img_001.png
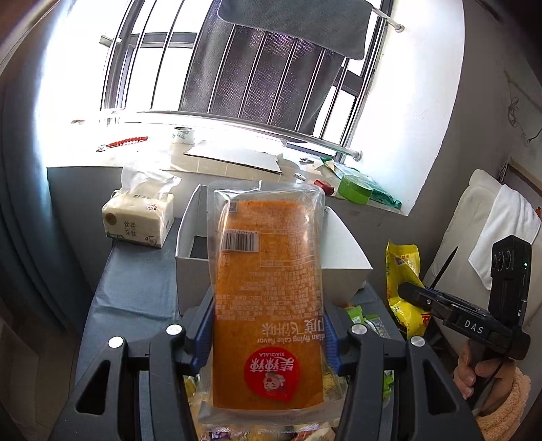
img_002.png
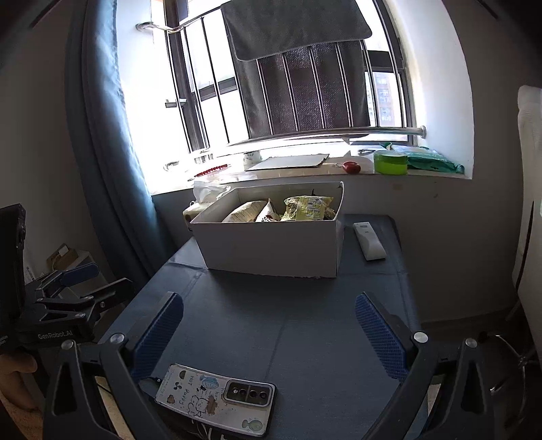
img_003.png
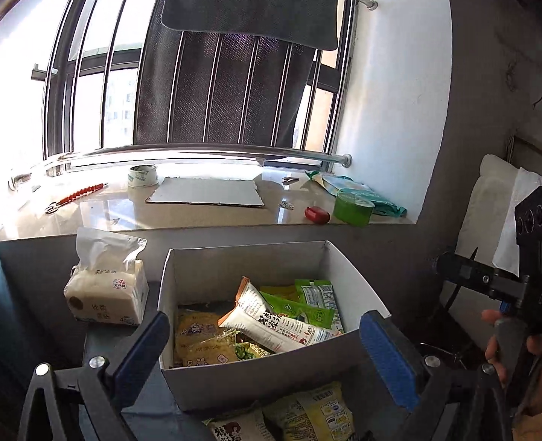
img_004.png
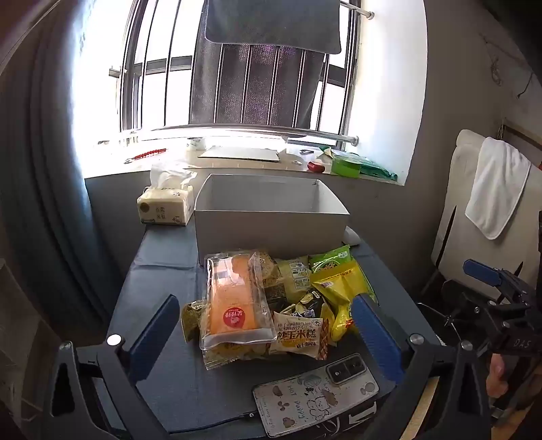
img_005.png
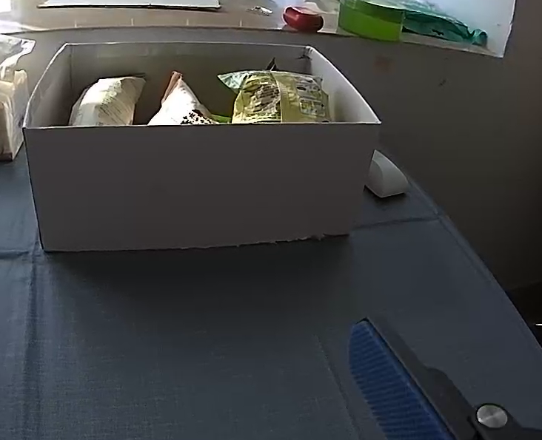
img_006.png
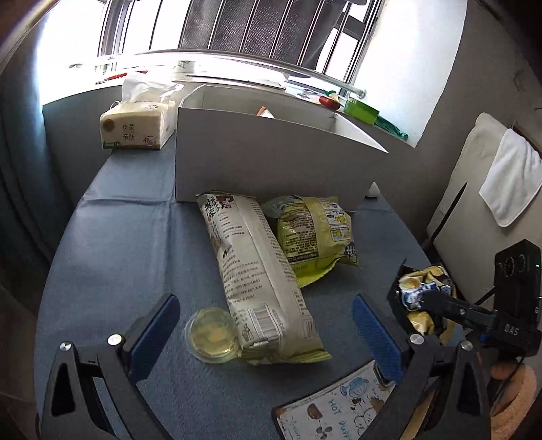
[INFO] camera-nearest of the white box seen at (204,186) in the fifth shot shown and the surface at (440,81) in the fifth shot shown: white box seen at (204,186) in the fifth shot shown
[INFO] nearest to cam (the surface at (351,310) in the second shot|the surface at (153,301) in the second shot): surface at (351,310) in the second shot
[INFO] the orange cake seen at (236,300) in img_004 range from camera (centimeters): 24
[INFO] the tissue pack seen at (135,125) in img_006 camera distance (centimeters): 27
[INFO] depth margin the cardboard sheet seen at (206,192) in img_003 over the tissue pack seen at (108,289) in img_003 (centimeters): 30
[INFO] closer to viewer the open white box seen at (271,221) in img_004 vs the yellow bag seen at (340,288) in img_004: yellow bag
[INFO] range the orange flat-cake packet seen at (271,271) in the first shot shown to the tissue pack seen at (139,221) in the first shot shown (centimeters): 33
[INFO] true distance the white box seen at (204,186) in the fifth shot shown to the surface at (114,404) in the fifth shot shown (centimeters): 18
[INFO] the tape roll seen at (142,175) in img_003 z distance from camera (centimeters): 56
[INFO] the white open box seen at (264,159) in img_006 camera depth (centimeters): 22
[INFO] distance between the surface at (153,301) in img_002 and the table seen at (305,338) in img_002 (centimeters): 32
